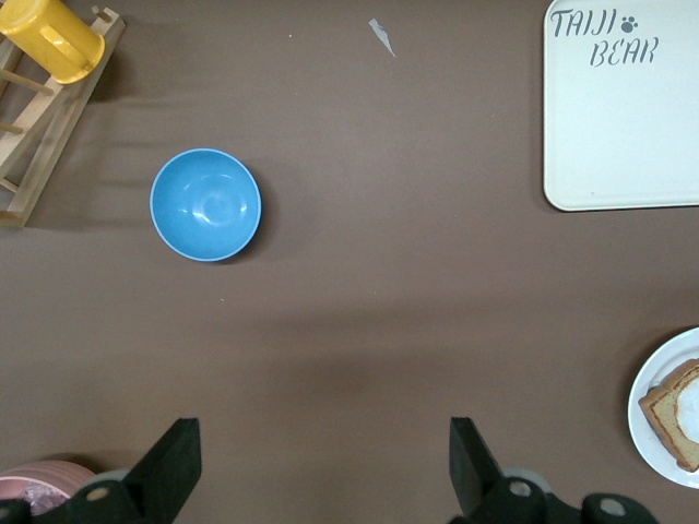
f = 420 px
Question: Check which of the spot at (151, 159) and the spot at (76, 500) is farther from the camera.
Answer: The spot at (151, 159), I'd say.

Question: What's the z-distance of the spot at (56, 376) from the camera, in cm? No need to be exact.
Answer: The spot at (56, 376) sits about 58 cm away.

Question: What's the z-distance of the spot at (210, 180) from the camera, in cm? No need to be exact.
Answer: The camera is 53 cm from the spot at (210, 180).

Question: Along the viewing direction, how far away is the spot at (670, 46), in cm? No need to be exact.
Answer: Its depth is about 52 cm.

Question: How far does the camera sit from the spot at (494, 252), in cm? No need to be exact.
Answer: About 55 cm.

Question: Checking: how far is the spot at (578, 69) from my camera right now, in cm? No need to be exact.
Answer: Depth: 53 cm.

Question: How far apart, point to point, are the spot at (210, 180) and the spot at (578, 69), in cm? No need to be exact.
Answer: Around 48 cm, point to point.

